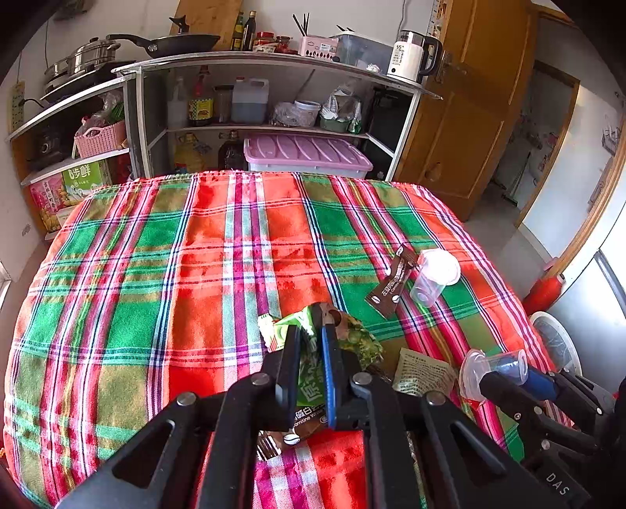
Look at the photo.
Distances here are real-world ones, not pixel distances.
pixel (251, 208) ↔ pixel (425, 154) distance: 1129 mm
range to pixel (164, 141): 848 mm
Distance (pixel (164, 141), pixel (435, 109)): 1267 mm
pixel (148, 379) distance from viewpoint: 115 mm
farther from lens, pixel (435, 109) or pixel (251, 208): Pixel (435, 109)
